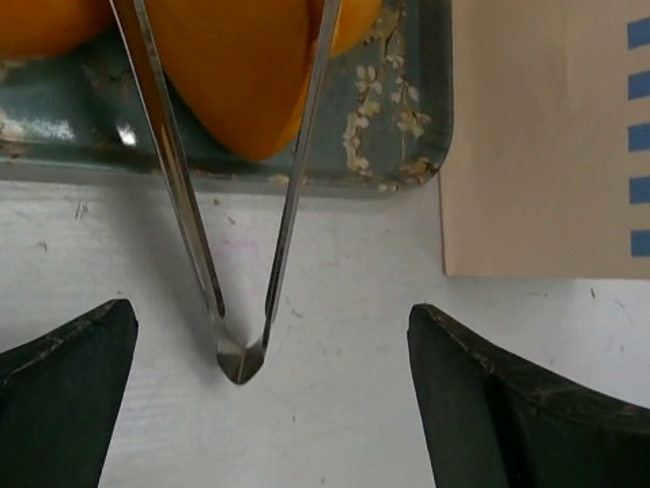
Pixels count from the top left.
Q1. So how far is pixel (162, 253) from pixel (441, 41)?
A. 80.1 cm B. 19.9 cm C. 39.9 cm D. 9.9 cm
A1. B

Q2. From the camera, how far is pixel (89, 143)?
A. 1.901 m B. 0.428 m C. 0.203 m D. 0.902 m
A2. C

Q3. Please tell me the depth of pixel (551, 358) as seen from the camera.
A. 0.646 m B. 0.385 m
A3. B

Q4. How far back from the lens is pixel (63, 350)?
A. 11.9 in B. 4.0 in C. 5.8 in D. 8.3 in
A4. B

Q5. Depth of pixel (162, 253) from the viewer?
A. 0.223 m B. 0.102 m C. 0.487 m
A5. A

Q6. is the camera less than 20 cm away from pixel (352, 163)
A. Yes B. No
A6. B

